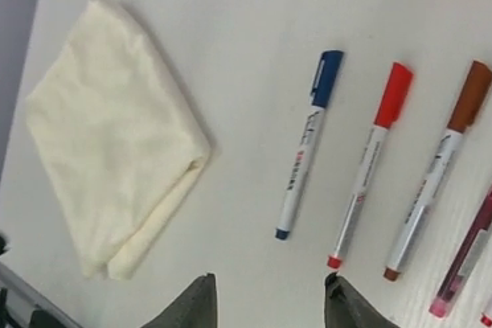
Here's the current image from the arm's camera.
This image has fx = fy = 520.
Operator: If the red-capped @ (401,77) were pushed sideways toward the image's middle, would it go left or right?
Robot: Left.
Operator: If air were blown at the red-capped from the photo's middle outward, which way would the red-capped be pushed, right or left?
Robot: Right.
